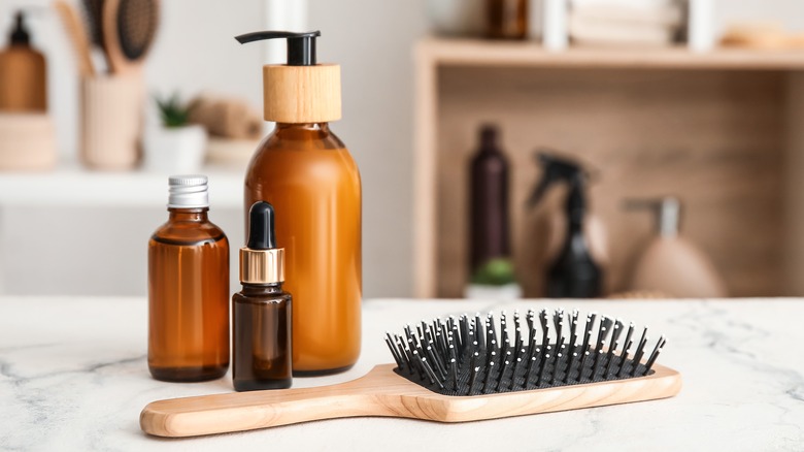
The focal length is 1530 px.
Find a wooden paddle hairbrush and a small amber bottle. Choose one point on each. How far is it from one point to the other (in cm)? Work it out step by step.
Wooden paddle hairbrush: at (454, 376), depth ~ 69.4 cm
Small amber bottle: at (188, 289), depth ~ 73.4 cm
Difference in the image plane ~ 13.2 cm
Depth difference = 73.4 - 69.4 = 4.0 cm
Distance = sqrt(difference in the image plane**2 + depth difference**2) = sqrt(13.2**2 + 4.0**2) = 13.8 cm
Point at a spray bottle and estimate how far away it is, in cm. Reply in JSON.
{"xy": [574, 235], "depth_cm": 156.1}
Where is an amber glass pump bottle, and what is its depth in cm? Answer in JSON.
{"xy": [311, 204], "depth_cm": 73.7}
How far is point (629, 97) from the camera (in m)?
1.687
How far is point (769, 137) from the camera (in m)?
1.702
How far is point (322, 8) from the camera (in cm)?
172.0
